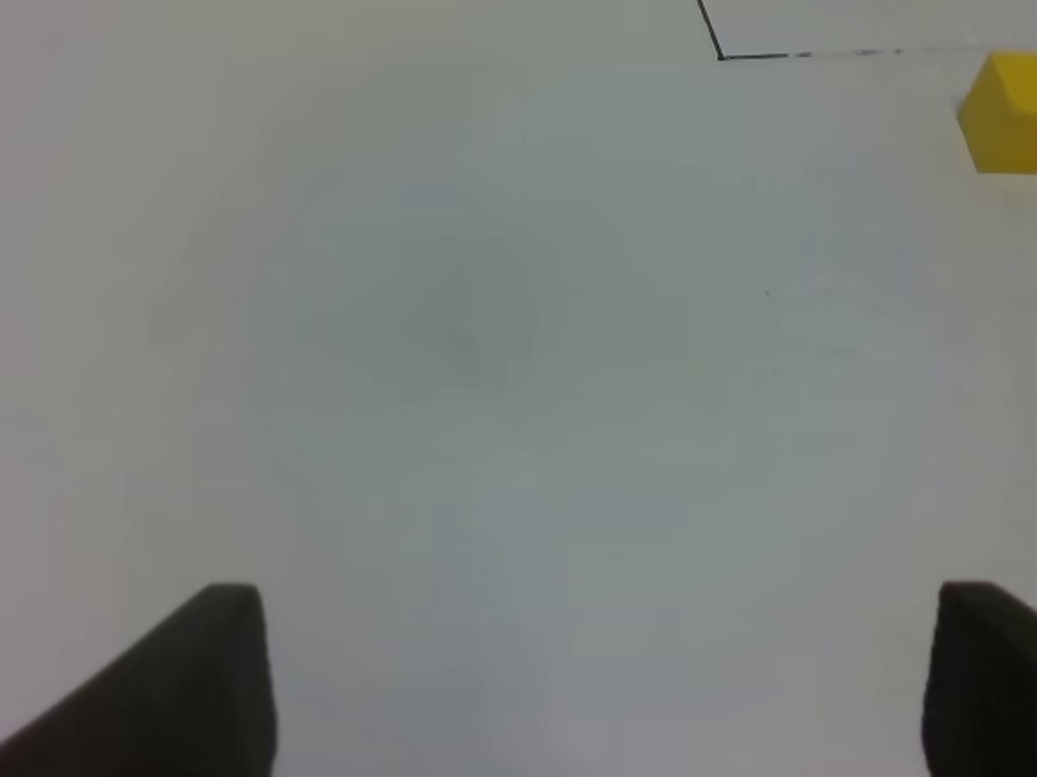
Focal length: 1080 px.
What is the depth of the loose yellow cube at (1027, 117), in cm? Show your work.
Real size: about 5.5 cm
Edges: (1027, 52), (1027, 174)
Size in pixels = 174 - 52 = 122 px
Depth = focal length * real size / size in pixels = 1080 * 5.5 / 122 = 48.7 cm
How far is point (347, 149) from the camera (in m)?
0.461
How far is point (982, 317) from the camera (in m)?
0.452
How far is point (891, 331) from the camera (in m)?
0.441
